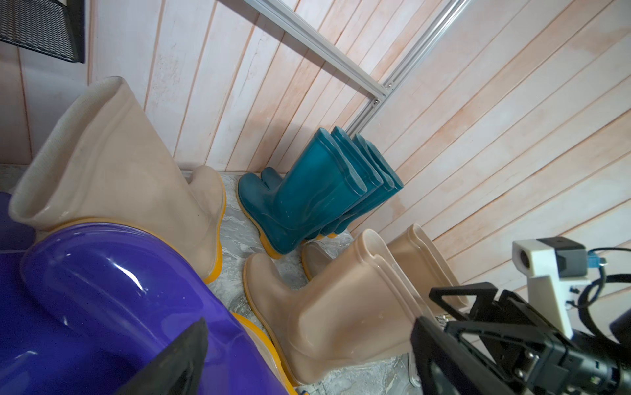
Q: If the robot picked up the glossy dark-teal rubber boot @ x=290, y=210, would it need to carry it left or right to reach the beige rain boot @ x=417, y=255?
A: Right
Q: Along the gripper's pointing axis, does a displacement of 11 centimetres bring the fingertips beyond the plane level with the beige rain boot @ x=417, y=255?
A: No
